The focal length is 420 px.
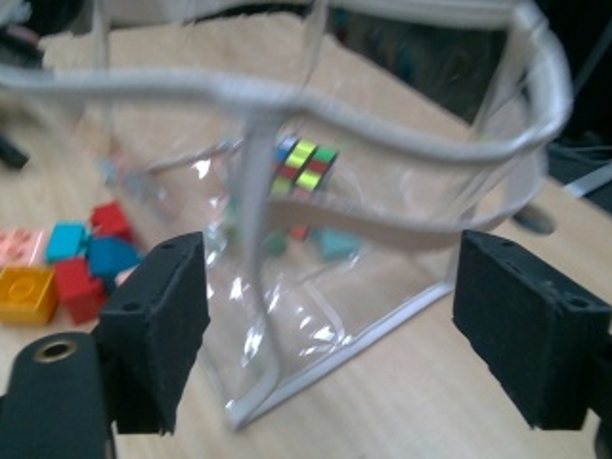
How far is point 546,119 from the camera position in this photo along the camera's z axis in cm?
14.9

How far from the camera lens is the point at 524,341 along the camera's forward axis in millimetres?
74

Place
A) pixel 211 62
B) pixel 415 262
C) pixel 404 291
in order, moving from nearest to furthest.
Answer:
pixel 404 291, pixel 415 262, pixel 211 62

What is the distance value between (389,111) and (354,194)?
186 mm

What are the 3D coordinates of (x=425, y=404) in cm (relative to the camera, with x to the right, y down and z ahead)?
(7.7, 11.3, 26.9)

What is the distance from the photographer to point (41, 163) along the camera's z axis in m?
0.372

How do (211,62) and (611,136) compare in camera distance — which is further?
(611,136)

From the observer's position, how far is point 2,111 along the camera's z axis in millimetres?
417

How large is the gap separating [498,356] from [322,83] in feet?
1.758

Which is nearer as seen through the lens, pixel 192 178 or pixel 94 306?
pixel 94 306

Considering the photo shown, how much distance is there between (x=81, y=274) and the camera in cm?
26.0

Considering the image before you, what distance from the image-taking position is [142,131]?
1.400 ft

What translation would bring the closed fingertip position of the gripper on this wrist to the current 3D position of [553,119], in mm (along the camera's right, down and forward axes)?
(81, -45, 36)

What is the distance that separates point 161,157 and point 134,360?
0.365m

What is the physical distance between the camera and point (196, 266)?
3.49 inches

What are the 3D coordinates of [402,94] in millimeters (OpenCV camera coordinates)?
(133, -186, 577)

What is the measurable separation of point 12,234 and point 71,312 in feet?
0.270

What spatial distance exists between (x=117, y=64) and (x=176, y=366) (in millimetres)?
544

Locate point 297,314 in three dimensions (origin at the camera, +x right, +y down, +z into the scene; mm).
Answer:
(-6, 61, 301)

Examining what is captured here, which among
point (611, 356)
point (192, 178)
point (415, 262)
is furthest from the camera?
point (192, 178)

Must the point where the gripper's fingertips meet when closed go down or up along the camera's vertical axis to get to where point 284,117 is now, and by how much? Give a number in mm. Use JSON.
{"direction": "up", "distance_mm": 36}

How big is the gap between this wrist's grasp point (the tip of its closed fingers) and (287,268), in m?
0.219

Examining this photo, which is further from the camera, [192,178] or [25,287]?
[192,178]

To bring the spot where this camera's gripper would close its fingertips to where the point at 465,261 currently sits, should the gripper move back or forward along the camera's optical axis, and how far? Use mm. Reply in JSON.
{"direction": "back", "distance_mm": 19}

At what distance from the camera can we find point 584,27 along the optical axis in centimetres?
183.6

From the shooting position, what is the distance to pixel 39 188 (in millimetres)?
350

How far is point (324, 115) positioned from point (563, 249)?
1.221 feet
